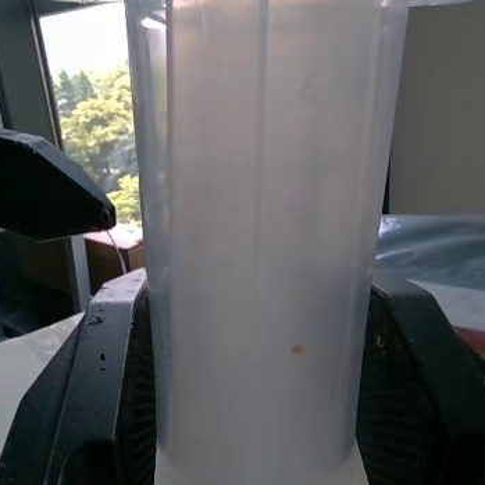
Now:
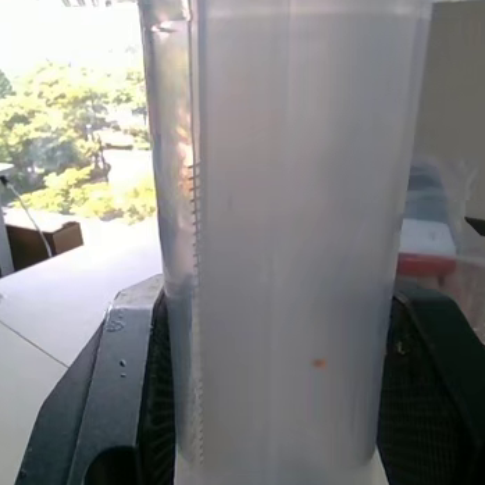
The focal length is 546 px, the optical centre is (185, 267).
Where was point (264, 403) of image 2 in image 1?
moved
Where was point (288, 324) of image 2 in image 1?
moved
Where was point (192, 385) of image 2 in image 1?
moved
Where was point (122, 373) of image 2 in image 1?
on the gripper
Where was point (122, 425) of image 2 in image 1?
on the gripper
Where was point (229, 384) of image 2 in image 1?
moved
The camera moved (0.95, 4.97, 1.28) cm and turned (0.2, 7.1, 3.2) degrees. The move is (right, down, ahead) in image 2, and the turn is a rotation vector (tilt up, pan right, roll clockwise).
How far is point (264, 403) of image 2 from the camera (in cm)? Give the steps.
In image 1: it moved, so can't triangulate
Depth by eye ≈ 7.5 cm
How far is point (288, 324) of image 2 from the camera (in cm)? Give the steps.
In image 1: it moved, so can't triangulate
Depth by eye ≈ 7.1 cm
